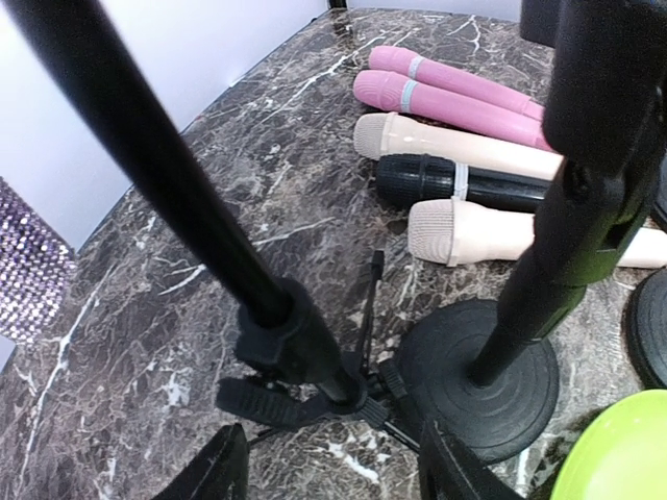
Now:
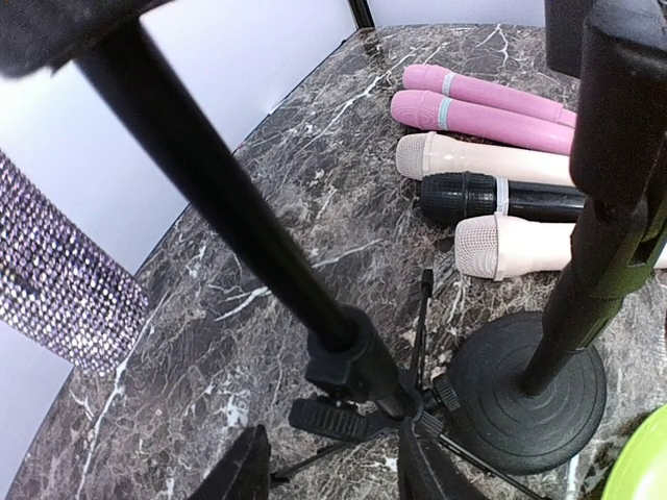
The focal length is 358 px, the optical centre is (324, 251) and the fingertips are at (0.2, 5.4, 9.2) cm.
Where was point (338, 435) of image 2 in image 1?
[268, 418]
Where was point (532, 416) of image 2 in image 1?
[481, 406]
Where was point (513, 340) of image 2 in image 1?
[464, 327]
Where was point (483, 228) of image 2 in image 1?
[438, 211]
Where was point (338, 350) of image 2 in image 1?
[270, 326]
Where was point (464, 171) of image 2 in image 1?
[423, 153]
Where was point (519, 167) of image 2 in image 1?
[480, 154]
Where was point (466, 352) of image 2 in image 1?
[414, 338]
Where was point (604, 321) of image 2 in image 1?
[565, 310]
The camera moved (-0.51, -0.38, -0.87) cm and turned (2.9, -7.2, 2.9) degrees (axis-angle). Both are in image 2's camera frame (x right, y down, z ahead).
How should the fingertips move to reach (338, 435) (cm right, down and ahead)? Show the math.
Same point in image 1: (268, 418)
Lens distortion: too large to triangulate
Depth ≈ 9.4 cm
Right of the camera ≈ 0.4 cm
Down from the camera ≈ 5.3 cm
Offset = (right, down, depth) - fingertips = (0.4, 5.3, 9.4) - (0.2, 5.4, 9.2) = (0.2, -0.1, 0.2) cm
Between the fingers? yes
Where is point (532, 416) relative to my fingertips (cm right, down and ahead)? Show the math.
Same point in image 1: (481, 406)
Lens distortion: too large to triangulate
Depth ≈ 17.0 cm
Right of the camera ≈ 12.1 cm
Down from the camera ≈ 9.7 cm
Offset = (right, down, depth) - fingertips = (12.1, 9.7, 17.0) - (0.2, 5.4, 9.2) = (11.9, 4.3, 7.8) cm
Between the fingers? no
